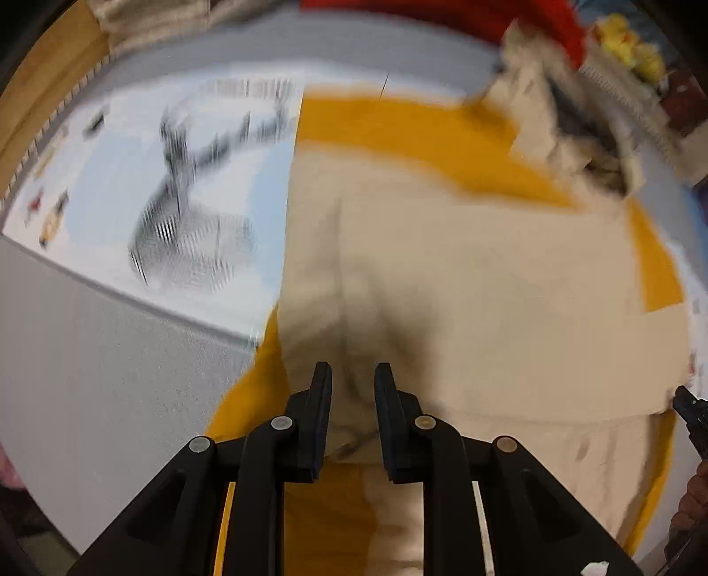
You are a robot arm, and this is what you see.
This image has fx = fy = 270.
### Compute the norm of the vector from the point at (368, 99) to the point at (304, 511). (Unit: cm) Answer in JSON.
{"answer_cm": 28.5}

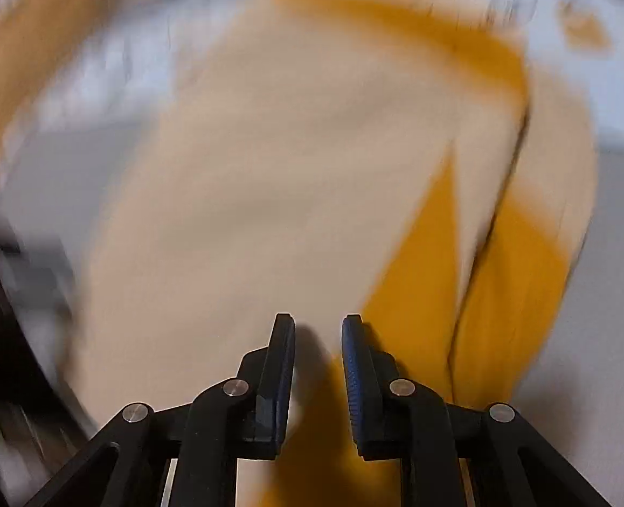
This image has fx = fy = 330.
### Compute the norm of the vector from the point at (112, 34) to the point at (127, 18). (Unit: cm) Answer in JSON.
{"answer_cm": 7.7}

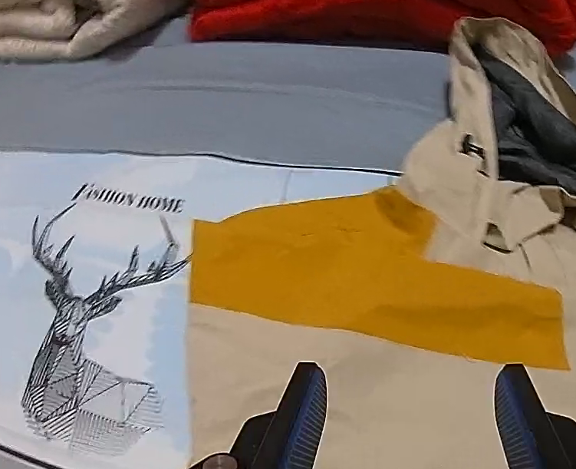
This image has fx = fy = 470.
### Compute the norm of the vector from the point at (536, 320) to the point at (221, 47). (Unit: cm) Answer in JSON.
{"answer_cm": 52.3}

